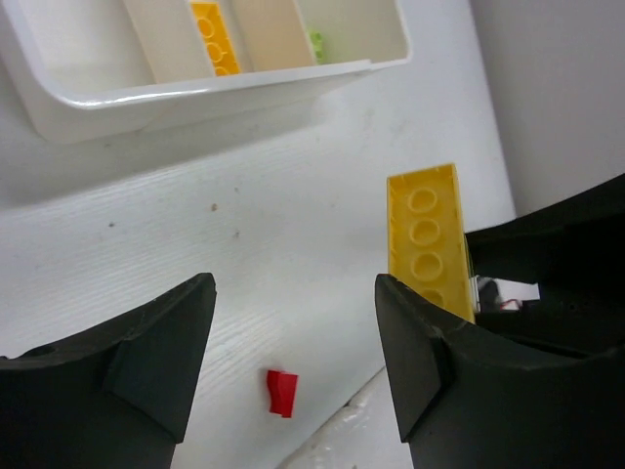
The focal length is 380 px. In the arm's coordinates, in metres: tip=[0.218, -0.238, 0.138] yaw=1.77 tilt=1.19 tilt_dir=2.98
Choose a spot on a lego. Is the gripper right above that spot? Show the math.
Lego: pixel (428, 258)
Where the gripper would land: (167, 290)
Offset right in the picture ≈ 0.047 m
Offset up in the picture ≈ 0.011 m
Picture right, in the arm's axes = (cos(yaw), sin(yaw)) = (cos(1.77), sin(1.77)) = (-0.198, 0.980)
Picture up, in the arm's axes = (-sin(yaw), cos(yaw)) = (-0.980, -0.198)
Move = offset right × picture right + offset up × picture up = 0.047 × (-0.198, 0.980) + 0.011 × (-0.980, -0.198) = (-0.020, 0.044) m
Target = tip + move = (0.218, -0.238) + (-0.020, 0.044) = (0.198, -0.194) m
Length of the move = √((-0.020)² + 0.044²) = 0.048 m
Lined up (within 0.02 m)? 0.048 ≥ 0.02, so no
